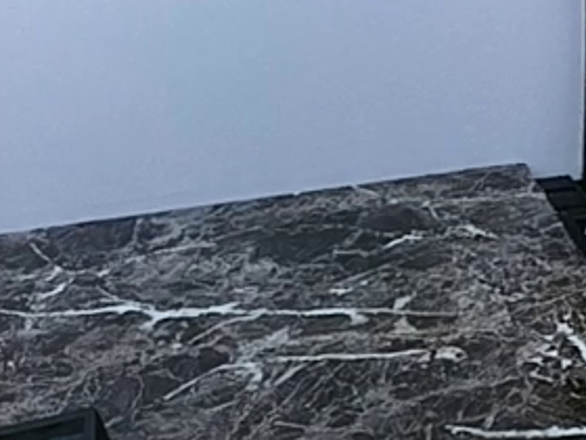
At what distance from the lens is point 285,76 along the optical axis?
1.758 feet

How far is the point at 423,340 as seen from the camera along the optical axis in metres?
0.395

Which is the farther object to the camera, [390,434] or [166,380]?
[166,380]

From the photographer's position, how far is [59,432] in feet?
1.156

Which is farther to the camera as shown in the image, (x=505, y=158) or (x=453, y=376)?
(x=505, y=158)

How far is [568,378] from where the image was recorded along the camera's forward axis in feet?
1.141

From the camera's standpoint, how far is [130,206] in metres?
0.588

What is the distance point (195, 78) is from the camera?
0.537 meters

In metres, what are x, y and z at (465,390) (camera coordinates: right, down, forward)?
(0.088, 0.088, 0.356)

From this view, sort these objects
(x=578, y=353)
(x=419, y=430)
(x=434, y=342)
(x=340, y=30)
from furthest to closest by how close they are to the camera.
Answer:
(x=340, y=30), (x=434, y=342), (x=578, y=353), (x=419, y=430)

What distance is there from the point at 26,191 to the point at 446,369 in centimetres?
38.9

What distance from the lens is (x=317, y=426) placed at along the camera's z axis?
0.351 metres

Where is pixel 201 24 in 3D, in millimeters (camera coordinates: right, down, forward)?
(-69, -145, 518)

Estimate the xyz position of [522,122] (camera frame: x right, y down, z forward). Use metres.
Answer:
(0.183, -0.078, 0.550)

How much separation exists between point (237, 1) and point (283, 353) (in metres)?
0.260

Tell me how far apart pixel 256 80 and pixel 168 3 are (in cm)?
8.9

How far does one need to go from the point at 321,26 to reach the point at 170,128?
142 mm

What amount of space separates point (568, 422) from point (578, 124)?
1.003 feet

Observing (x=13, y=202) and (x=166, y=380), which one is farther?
(x=13, y=202)

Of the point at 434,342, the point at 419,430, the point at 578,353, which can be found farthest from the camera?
the point at 434,342

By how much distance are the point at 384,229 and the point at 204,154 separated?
15.9cm

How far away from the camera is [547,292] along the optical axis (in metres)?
0.413

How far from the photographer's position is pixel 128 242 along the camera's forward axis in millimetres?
551
